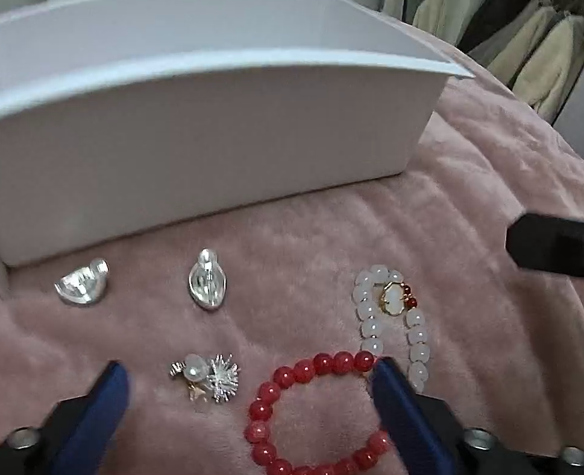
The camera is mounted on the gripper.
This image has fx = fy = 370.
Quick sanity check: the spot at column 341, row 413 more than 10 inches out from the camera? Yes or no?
no
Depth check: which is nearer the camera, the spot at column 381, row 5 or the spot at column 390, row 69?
the spot at column 390, row 69
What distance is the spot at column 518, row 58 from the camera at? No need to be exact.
54 inches
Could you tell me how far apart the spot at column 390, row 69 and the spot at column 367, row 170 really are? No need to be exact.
3 inches
